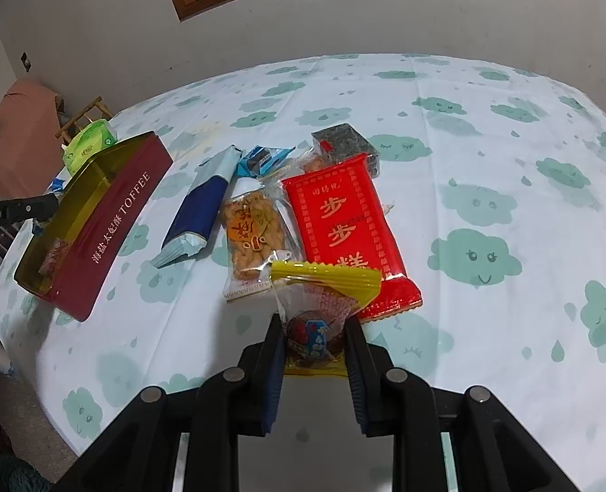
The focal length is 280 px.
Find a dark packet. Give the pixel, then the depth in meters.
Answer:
(346, 142), 0.211 meters

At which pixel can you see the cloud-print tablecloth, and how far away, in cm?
(522,190), 17.5 cm

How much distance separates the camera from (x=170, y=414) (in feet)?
0.211

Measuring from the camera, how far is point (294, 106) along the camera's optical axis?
32.9 centimetres

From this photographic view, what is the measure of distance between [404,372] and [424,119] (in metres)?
0.271

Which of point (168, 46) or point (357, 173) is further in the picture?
point (168, 46)

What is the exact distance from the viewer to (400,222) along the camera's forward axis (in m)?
0.185

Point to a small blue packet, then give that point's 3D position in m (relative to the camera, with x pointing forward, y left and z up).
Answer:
(261,163), at (0.225, 0.036, 0.070)

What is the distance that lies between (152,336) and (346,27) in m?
1.200

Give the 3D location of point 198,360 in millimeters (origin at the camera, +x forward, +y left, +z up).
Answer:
(156, 67, -72)

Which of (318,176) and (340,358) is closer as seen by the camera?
(340,358)

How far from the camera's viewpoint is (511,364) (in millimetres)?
110

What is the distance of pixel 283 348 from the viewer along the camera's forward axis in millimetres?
104

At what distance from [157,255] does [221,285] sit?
73 millimetres

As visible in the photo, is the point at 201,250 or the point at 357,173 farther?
the point at 201,250

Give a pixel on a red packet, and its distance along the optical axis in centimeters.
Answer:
(346, 230), 15.9 centimeters

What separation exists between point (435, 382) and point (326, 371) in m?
0.063

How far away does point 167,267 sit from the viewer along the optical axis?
211 millimetres

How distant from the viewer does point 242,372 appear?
7.7 centimetres

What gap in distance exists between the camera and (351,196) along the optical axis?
16.6 centimetres

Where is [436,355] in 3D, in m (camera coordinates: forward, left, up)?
(0.127, -0.071, -0.059)

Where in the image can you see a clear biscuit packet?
(249,239)

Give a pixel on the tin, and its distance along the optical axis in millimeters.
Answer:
(112, 217), 232 millimeters
